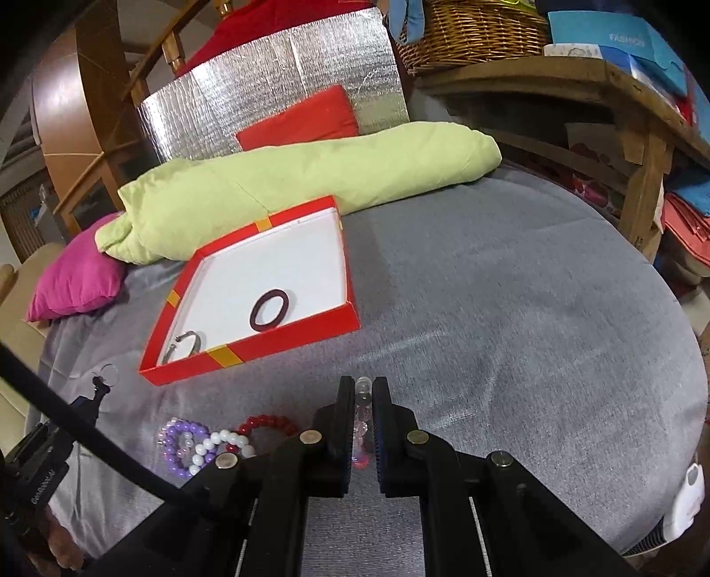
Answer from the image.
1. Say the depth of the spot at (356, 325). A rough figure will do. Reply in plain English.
It's 230mm away.
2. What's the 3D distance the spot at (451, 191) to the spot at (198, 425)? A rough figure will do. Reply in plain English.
Close to 466mm.
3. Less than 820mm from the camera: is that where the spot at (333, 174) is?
yep
